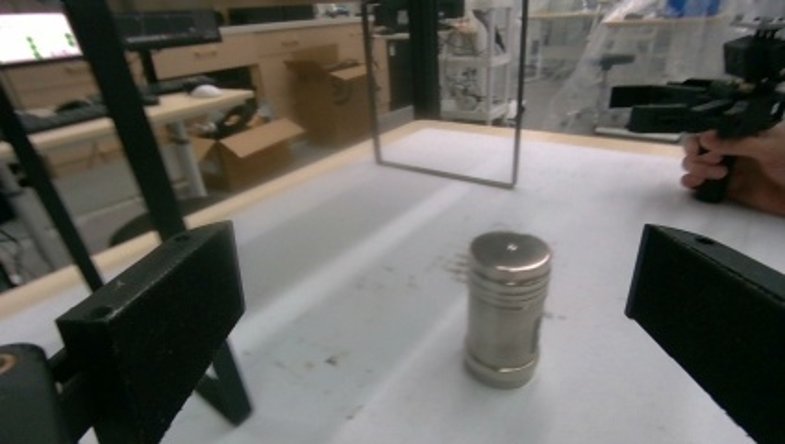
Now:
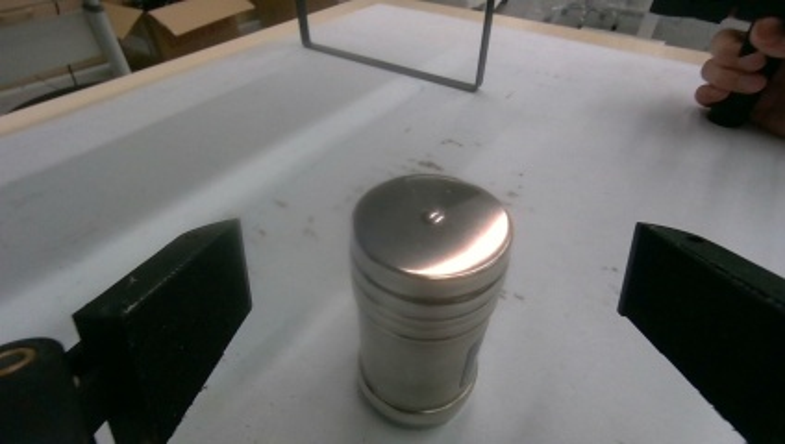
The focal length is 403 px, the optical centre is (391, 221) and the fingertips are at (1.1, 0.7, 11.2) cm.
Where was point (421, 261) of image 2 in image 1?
[506, 265]
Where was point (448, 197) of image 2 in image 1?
[516, 238]
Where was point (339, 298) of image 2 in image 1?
[442, 322]
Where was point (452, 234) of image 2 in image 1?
[521, 253]
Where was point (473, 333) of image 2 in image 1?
[535, 308]
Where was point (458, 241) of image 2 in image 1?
[524, 256]
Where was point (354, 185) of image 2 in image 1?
[436, 255]
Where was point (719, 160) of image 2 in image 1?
[704, 226]
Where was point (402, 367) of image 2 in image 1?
[498, 332]
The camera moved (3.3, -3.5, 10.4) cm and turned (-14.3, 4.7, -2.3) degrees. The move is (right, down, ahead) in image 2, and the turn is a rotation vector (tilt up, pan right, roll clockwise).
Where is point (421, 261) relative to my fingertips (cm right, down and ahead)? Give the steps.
Same point in image 1: (506, 265)
Lens distortion: small
With the camera's turn undone = (506, 265) rotated by (14.3, -4.7, 2.3) degrees = (471, 168)
Parallax in y = 168 − 261 = -93 px
Pixels from centre = 168 − 221 = -53 px
Depth = (focal length × move down − pixels from centre × move ahead) ÷ parallax = (403 × (-3.5) − (-53) × 10.4) ÷ (-93) = (-1410.5 − (-551.2)) ÷ (-93) = -859.3 ÷ (-93) = 9.2 cm
Right of the camera = (x − centre x) × depth ÷ focal length = (421 − 391) × 9.2 ÷ 403 = 0.7 cm
Down from the camera = (y − centre y) × depth ÷ focal length = (261 − 221) × 9.2 ÷ 403 = 0.9 cm
From the fingertips = (right, down, depth) − fingertips = (0.7, 0.9, 9.2) − (1.1, 0.7, 11.2) = (-0.4, 0.2, -2.0) cm
If I closed now, would that point be between the fingertips? yes
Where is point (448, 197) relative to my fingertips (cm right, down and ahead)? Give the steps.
Same point in image 1: (516, 238)
Lens distortion: small
With the camera's turn undone = (516, 238) rotated by (14.3, -4.7, 2.3) degrees = (484, 141)
Parallax in y = 141 − 197 = -56 px
Pixels from centre = 141 − 221 = -80 px
Depth = (focal length × move down − pixels from centre × move ahead) ÷ parallax = (403 × (-3.5) − (-80) × 10.4) ÷ (-56) = (-1410.5 − (-832)) ÷ (-56) = -578.5 ÷ (-56) = 10.3 cm
Right of the camera = (x − centre x) × depth ÷ focal length = (448 − 391) × 10.3 ÷ 403 = 1.5 cm
Down from the camera = (y − centre y) × depth ÷ focal length = (197 − 221) × 10.3 ÷ 403 = -0.6 cm
From the fingertips = (right, down, depth) − fingertips = (1.5, -0.6, 10.3) − (1.1, 0.7, 11.2) = (0.4, -1.3, -0.9) cm
If I closed now, would that point be between the fingertips? maybe
